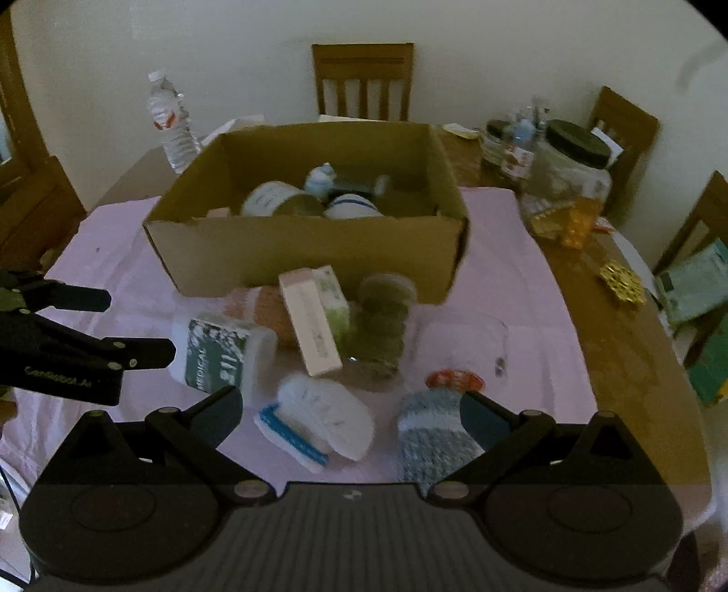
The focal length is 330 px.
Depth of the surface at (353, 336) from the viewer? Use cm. Roughly 26.3 centimetres.
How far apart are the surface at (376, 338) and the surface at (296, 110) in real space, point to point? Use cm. Somewhere around 132.1 centimetres.
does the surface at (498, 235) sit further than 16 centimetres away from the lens yes
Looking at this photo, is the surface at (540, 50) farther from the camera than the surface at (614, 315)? yes
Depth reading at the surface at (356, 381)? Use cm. 27.6 centimetres from the camera.
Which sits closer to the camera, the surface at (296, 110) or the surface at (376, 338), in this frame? The nearer one is the surface at (376, 338).
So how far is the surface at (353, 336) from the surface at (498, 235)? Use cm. Straight line: 25.1 centimetres.
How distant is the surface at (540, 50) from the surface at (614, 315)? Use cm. roughly 125.7 centimetres
